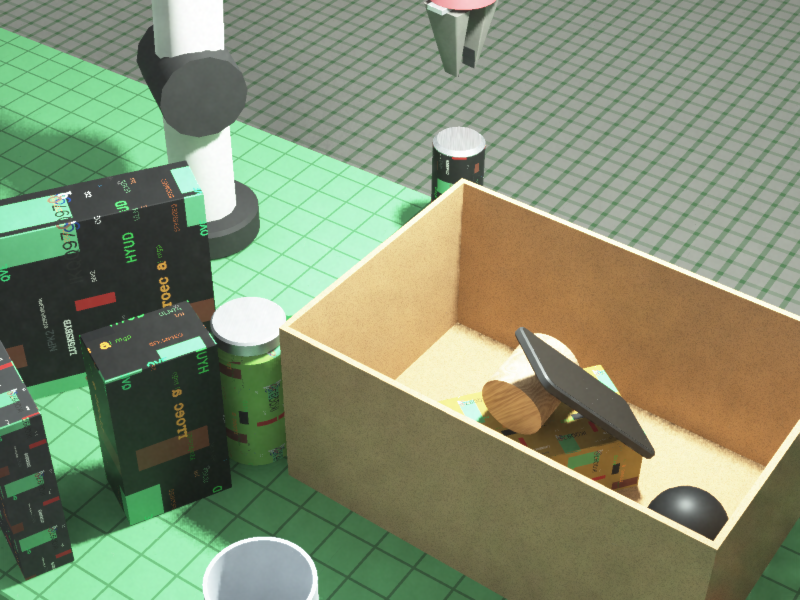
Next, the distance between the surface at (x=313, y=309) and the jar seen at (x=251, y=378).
roughly 0.080 m
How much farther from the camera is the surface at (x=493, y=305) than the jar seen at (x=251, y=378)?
The surface at (x=493, y=305) is 0.176 m farther back.
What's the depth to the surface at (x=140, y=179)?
About 1.189 m from the camera.
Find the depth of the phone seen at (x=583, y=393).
I'd say 1.050 m.
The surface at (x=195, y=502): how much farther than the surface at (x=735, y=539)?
0.213 m, approximately.
